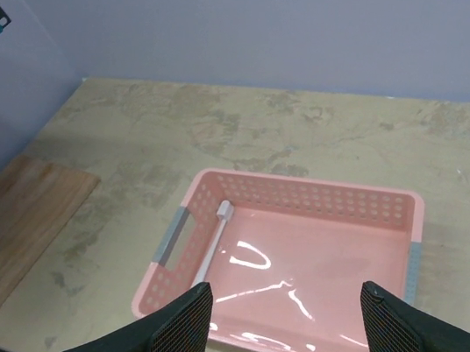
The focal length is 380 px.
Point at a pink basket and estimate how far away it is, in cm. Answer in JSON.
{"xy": [317, 236], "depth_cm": 51.9}
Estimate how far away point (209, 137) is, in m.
0.68
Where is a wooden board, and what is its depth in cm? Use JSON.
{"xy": [16, 216], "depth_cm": 64.1}
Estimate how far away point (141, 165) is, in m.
0.67
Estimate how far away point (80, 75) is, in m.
0.89
